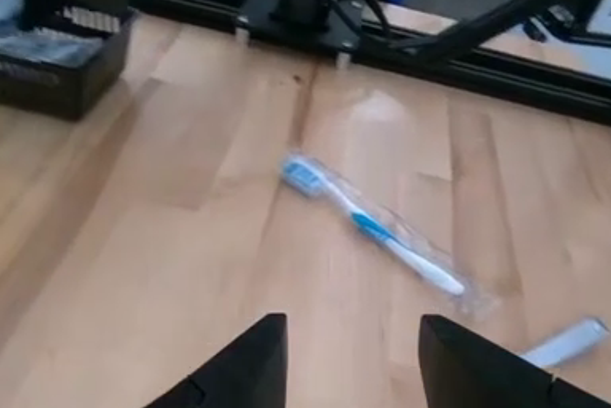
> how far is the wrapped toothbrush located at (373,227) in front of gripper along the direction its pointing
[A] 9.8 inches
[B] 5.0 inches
A
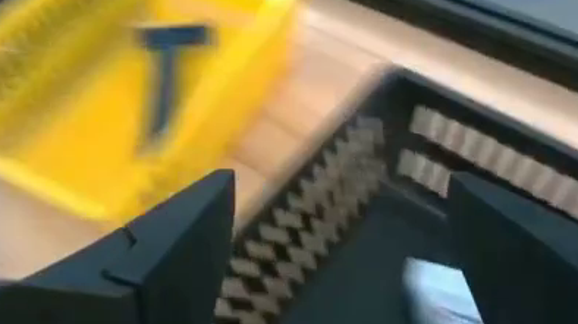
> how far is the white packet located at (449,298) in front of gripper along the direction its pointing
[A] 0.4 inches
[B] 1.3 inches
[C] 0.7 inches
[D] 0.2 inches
B
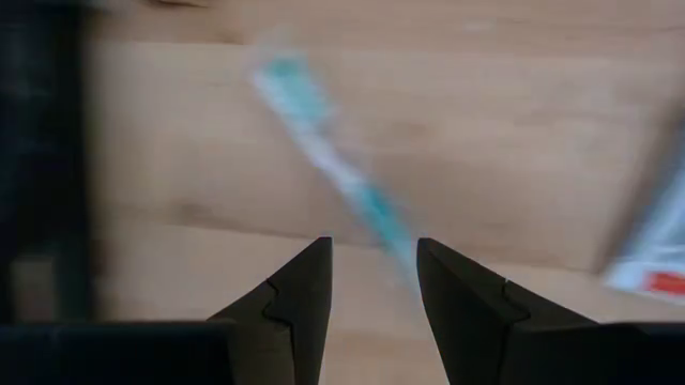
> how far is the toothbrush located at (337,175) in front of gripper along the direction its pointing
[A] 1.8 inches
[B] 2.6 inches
B
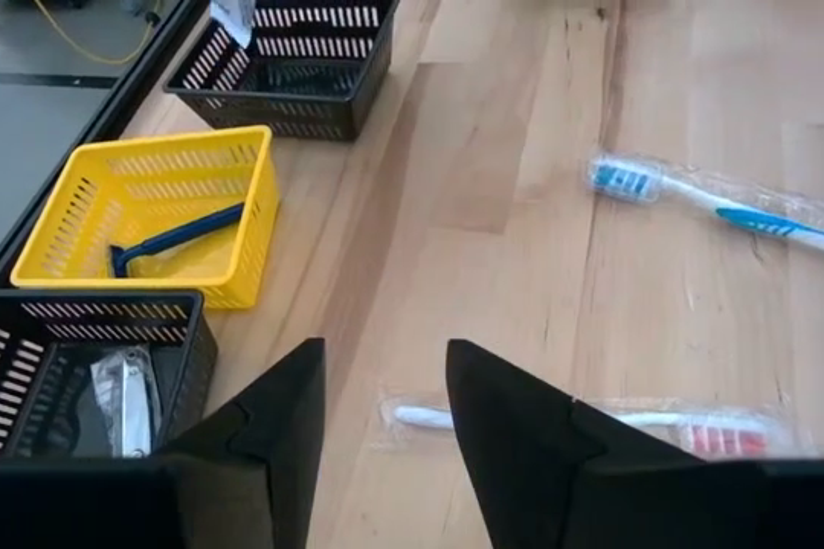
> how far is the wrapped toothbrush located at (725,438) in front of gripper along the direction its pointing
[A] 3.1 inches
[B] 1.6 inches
A
